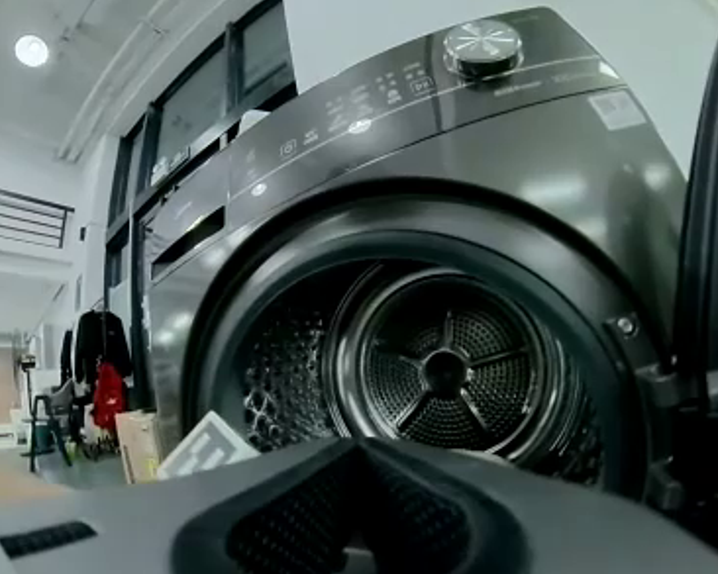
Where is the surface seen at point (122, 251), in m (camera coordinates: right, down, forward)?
(-3.160, -0.483, 3.325)

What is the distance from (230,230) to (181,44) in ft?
14.29

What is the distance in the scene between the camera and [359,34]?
1379mm

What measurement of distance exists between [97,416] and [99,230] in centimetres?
261.2

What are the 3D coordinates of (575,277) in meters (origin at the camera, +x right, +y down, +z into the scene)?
(0.143, -0.007, 0.170)

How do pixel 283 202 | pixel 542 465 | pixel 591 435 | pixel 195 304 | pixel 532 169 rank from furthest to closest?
pixel 542 465 → pixel 591 435 → pixel 195 304 → pixel 283 202 → pixel 532 169

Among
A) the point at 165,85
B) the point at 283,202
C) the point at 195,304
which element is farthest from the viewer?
the point at 165,85

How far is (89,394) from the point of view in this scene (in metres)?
2.11

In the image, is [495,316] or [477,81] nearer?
[477,81]

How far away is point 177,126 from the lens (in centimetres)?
296.4

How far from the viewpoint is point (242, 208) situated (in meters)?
0.28

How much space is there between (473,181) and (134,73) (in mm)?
4995

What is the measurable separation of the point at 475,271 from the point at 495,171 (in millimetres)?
72

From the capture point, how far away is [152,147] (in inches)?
124.94

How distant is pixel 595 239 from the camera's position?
6.27 inches

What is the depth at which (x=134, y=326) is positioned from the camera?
2620mm

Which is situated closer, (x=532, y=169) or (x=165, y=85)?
(x=532, y=169)

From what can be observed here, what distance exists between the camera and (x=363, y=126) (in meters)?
0.24

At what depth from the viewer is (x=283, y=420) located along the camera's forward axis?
0.55 meters

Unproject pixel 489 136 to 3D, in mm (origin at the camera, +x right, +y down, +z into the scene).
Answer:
(95, -110, 193)

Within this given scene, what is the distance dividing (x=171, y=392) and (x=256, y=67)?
3326 millimetres

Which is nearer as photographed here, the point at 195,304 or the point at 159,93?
the point at 195,304

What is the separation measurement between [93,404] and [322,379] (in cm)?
287.8
